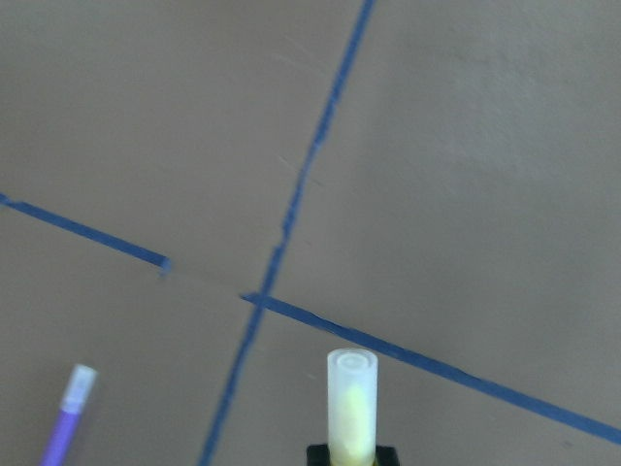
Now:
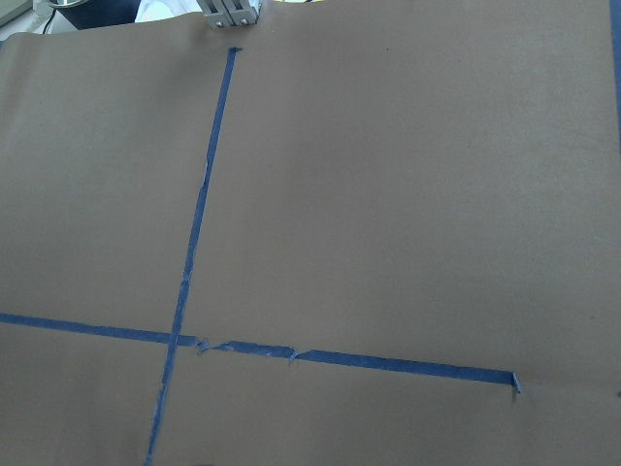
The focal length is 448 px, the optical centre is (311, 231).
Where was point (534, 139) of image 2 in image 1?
[238, 27]
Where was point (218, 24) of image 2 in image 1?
out of view
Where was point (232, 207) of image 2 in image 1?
out of view
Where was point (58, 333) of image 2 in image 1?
out of view
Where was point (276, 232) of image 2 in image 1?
out of view
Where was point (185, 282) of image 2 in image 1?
out of view
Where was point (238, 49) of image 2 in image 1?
out of view
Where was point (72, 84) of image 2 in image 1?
out of view
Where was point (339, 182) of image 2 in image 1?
[59, 26]
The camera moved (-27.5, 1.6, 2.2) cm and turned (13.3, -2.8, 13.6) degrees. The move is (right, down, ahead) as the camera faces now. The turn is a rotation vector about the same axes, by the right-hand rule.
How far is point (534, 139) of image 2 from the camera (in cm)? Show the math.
Match in image 1: (238, 27)
Lens distortion: small
With the camera's turn undone = (238, 27) rotated by (-13.3, 2.8, -13.6) degrees = (234, 161)
Shift in x = 234 - 534 = -300 px
Pixels from centre = 234 - 311 = -77 px
Depth = (focal length * move right - pixels from centre * move ahead) / shift = (448 * (-27.5) - (-77) * 2.2) / (-300) = (-12320 - (-169.4)) / (-300) = -12150.6 / (-300) = 40.5 cm
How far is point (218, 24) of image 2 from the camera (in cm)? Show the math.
Match in image 1: out of view, so can't triangulate
Estimated depth: about 54.2 cm
